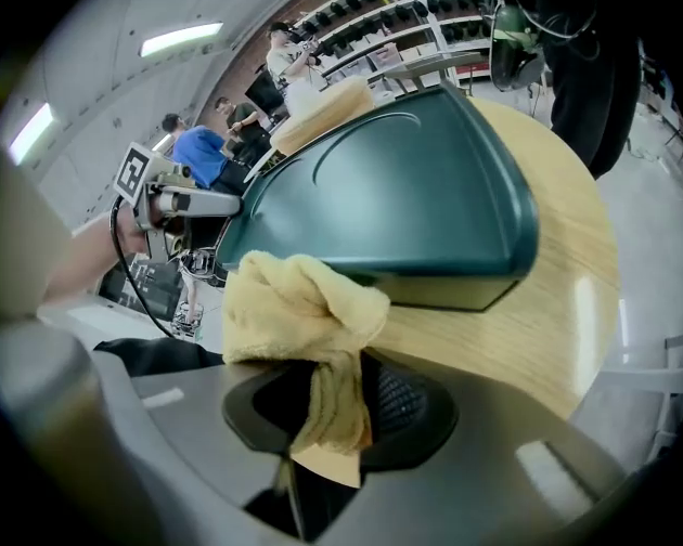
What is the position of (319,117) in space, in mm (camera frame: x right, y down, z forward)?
(-37, -251, 198)

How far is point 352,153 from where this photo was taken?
0.369ft

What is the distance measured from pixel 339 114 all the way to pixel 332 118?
15 mm

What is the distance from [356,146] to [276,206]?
0.287ft

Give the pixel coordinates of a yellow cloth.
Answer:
(303, 302)

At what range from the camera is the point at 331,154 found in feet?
0.384

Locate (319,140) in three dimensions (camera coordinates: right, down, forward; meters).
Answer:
(-0.023, -0.135, 0.136)

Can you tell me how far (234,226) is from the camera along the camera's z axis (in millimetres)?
176

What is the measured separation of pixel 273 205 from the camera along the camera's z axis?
0.143 meters

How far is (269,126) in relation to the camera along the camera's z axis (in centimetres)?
263.4

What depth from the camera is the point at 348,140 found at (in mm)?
111

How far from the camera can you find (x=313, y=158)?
5.12 inches

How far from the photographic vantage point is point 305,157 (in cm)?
14.2
